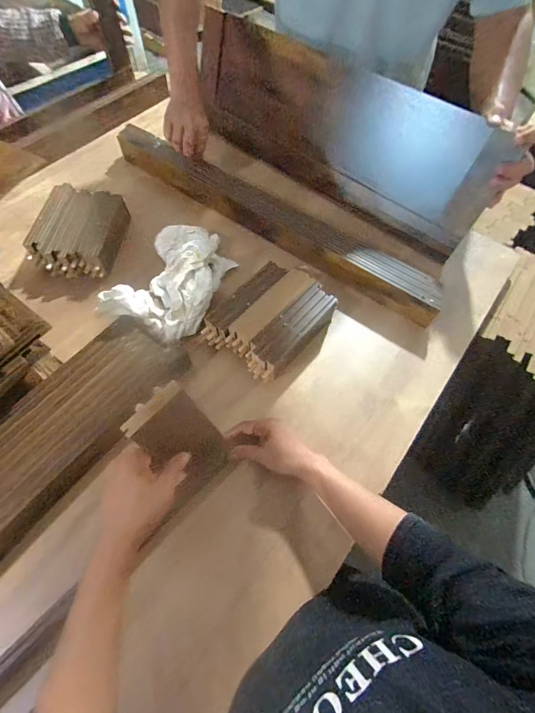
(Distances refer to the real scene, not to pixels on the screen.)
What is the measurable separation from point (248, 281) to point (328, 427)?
0.30 meters

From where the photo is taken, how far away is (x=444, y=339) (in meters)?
0.63

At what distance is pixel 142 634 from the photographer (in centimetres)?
42.4

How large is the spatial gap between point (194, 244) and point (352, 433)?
43.0 cm

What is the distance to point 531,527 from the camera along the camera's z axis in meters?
1.29

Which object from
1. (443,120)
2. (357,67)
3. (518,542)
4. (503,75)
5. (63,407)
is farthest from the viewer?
(518,542)

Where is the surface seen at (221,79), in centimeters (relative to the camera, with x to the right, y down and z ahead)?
(-11.6, -69.6, 83.8)

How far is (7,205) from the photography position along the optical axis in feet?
2.49

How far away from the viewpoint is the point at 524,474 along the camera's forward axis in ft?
4.24

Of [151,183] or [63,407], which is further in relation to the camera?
[151,183]

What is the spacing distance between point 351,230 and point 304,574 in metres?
0.73

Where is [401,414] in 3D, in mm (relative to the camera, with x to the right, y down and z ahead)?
(232, 100, 575)

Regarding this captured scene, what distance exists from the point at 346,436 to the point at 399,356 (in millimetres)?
182

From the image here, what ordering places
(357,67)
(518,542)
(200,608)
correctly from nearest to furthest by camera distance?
(200,608) → (357,67) → (518,542)

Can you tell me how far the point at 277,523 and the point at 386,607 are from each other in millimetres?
173

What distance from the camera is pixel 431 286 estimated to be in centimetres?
62.6

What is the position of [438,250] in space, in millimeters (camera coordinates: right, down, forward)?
(360, -224, 704)

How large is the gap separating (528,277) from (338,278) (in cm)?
46.0

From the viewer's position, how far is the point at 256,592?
1.525 feet

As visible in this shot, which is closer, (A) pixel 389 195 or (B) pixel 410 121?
(B) pixel 410 121

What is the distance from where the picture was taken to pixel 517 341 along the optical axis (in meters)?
0.71

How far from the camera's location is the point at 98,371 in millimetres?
541

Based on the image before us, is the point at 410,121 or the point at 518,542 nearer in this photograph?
the point at 410,121
